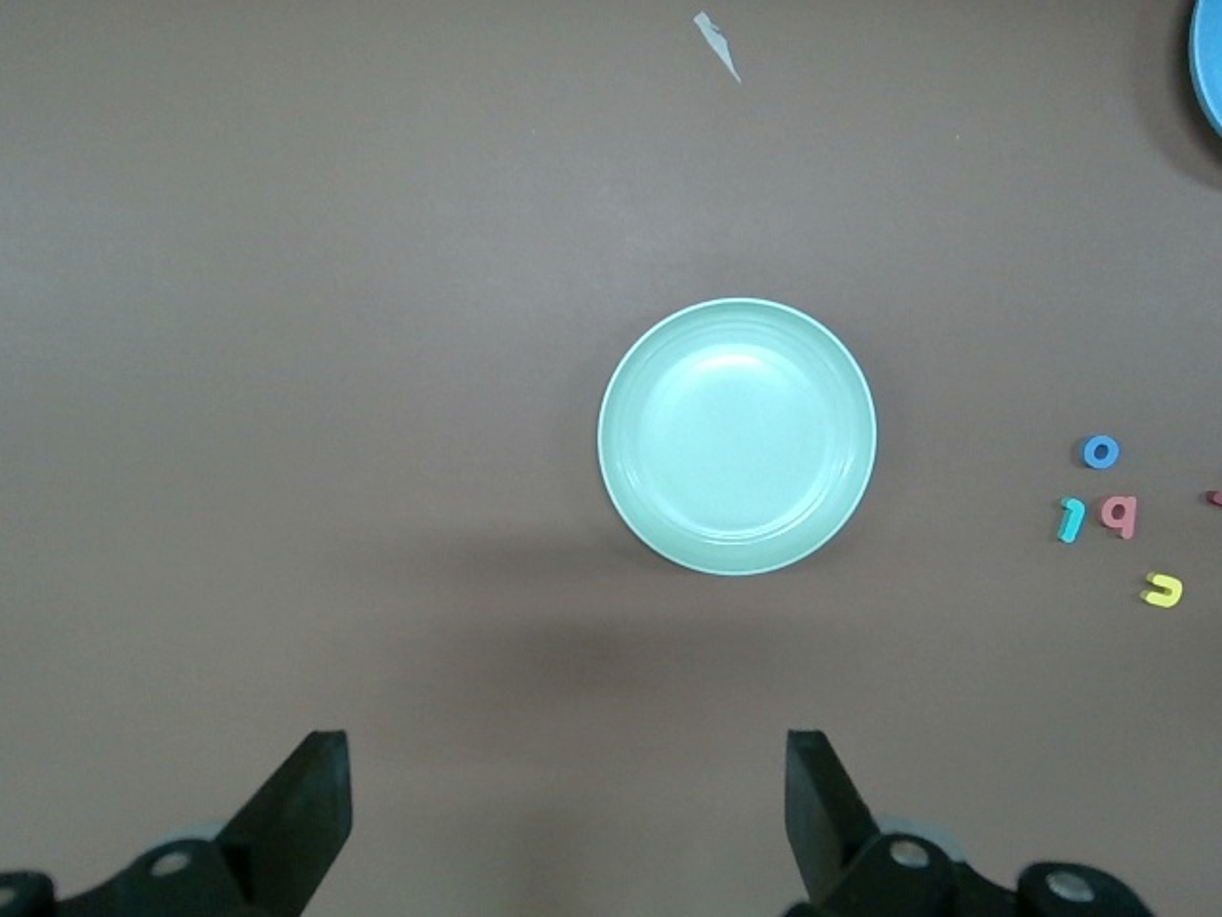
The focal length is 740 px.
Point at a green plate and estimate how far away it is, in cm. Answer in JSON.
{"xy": [736, 421], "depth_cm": 53.9}
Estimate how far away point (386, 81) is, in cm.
51.9
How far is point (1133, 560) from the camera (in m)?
0.555
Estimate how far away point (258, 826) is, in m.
0.115
